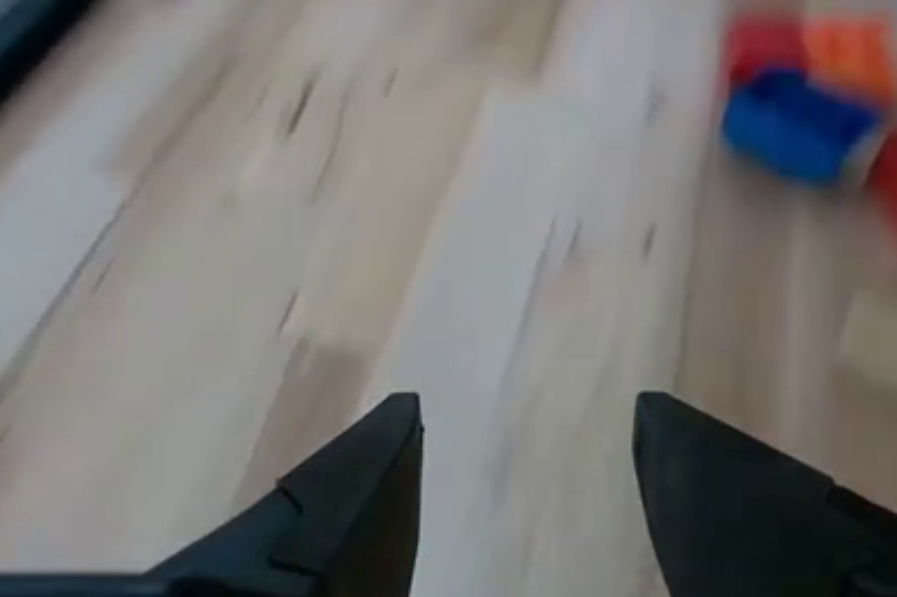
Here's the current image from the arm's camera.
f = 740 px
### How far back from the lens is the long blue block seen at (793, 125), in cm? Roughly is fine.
That's 27 cm.

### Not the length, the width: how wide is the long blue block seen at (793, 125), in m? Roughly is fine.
About 0.05 m, judging by the image.

